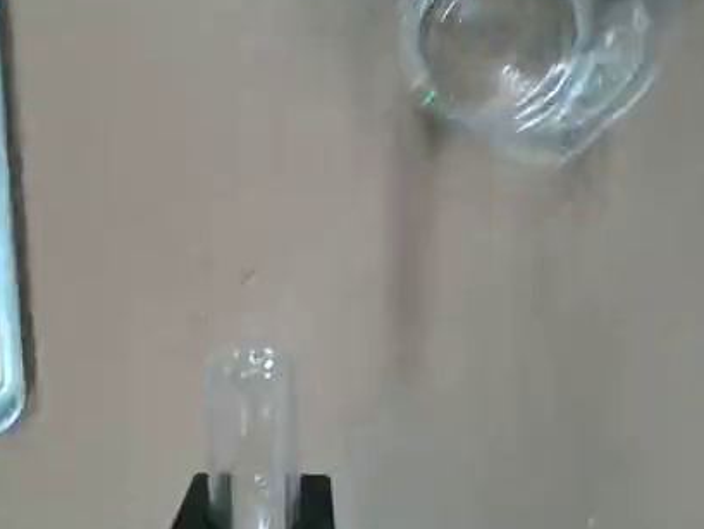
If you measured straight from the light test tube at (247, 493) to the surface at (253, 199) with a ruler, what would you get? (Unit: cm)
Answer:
My estimate is 20.4 cm.
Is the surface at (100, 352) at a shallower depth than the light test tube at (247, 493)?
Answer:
No.
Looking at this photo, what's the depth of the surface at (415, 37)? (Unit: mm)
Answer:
Around 295 mm.
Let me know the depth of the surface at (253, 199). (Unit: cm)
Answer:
Maybe 31.6 cm.
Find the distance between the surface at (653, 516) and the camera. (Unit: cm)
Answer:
Roughly 34.3 cm from the viewpoint.
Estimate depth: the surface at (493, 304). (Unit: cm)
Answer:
The camera is 32.2 cm from the surface at (493, 304).
